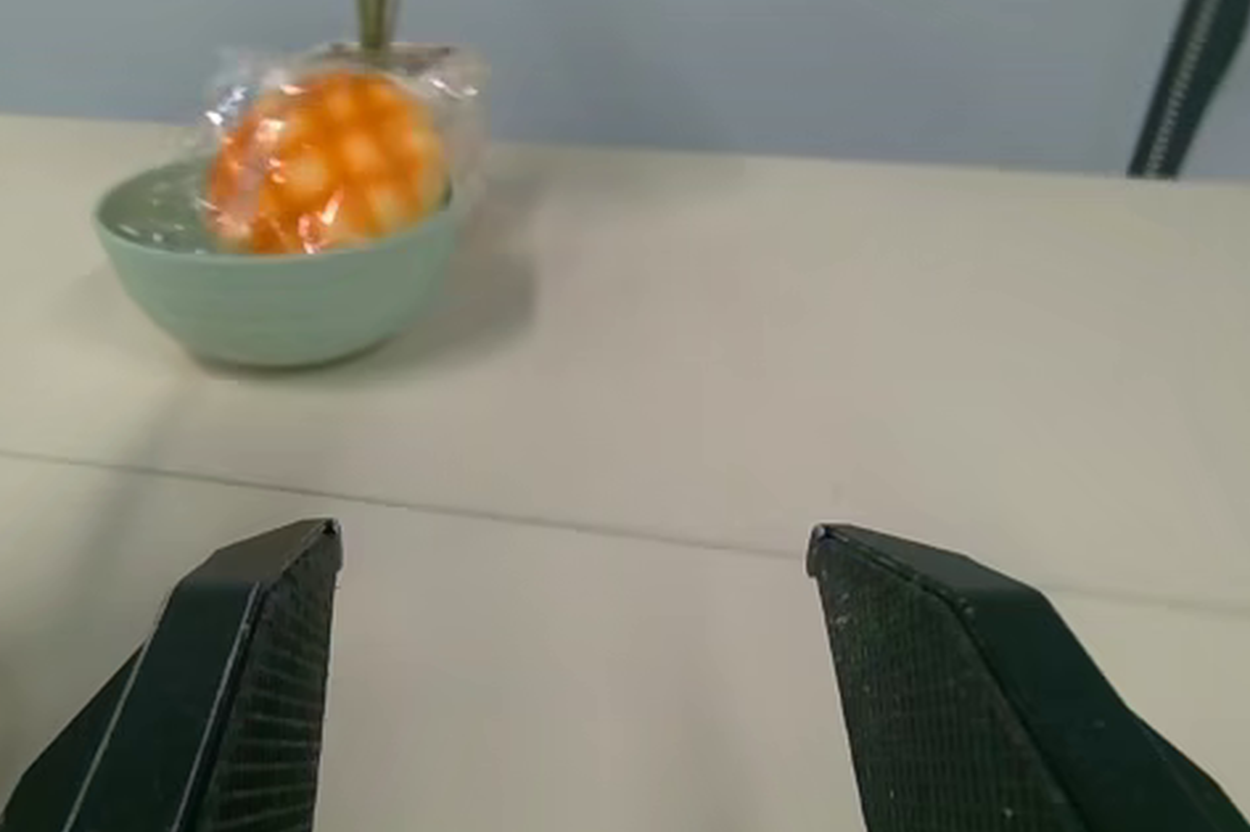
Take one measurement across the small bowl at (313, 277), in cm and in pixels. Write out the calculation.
Actual size ≈ 12.1 cm
Endpoints: (107, 249), (437, 294)
Apparent size = sqrt((437 - 107)^2 + (294 - 249)^2) = 333 px
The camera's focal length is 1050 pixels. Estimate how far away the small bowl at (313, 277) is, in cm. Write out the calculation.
Distance = focal length * actual size / apparent size = 1050 * 12.1 / 333 = 38.2 cm
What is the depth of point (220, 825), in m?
0.06
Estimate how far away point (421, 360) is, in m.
0.41
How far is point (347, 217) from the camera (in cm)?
37.3
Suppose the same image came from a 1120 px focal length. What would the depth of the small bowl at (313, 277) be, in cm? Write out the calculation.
Distance = focal length * actual size / apparent size = 1120 * 12.1 / 333 = 40.7 cm
